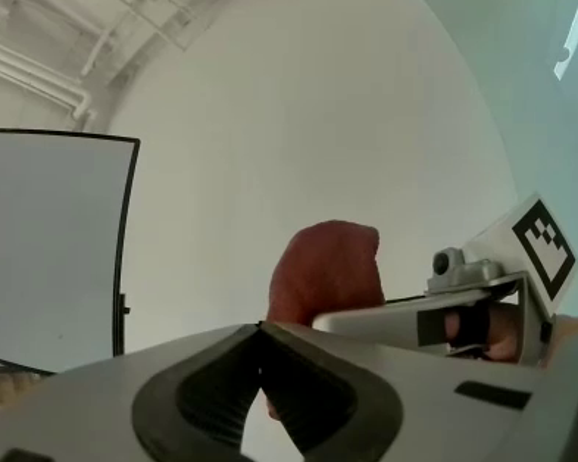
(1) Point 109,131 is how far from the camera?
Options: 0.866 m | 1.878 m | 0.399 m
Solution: 1.878 m
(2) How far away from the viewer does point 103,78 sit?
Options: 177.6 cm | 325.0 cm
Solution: 177.6 cm
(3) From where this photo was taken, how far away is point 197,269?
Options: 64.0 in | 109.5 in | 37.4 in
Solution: 37.4 in
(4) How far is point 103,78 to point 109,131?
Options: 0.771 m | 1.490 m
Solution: 0.771 m
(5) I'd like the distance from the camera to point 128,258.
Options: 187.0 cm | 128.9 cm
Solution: 128.9 cm
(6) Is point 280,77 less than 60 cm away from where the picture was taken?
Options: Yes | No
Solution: No
